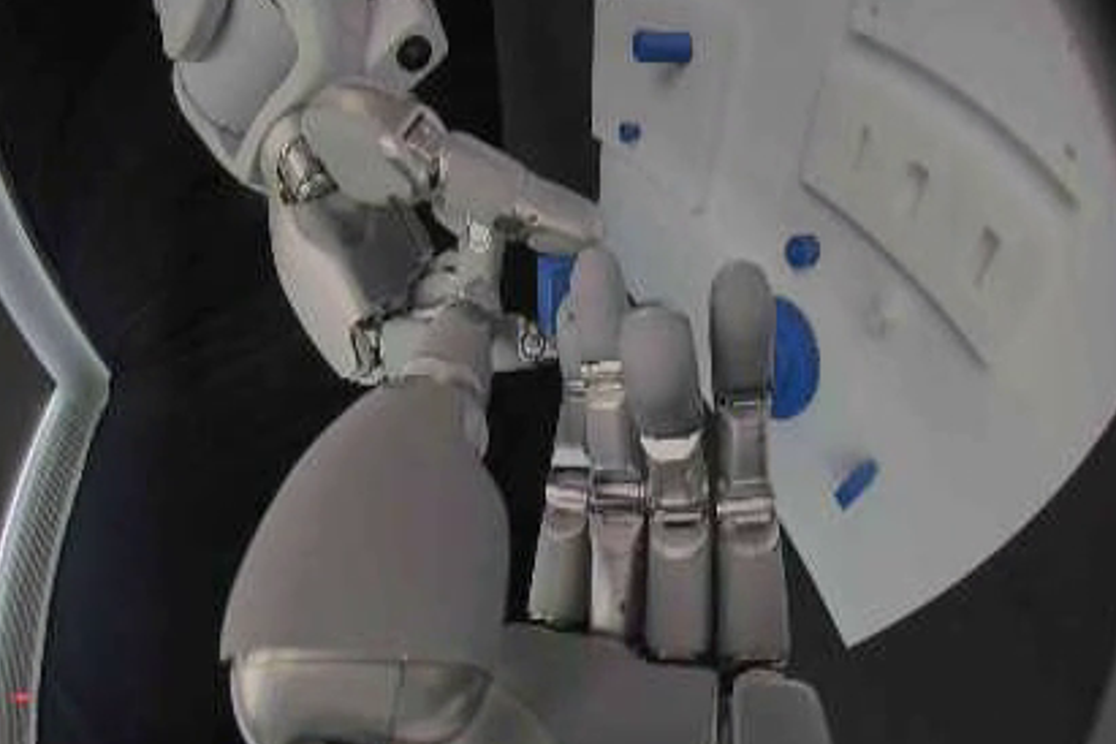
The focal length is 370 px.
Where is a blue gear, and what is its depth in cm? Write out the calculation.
Location: (788, 357)
Edges: (796, 308), (796, 416)
Size in pixels = 416 - 308 = 108 px
Actual size ≈ 4.8 cm
Distance = focal length · actual size / size in pixels = 370 · 4.8 / 108 = 16.4 cm
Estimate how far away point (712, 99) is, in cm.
16.7
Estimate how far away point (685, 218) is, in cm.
23.0
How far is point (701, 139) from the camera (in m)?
0.19
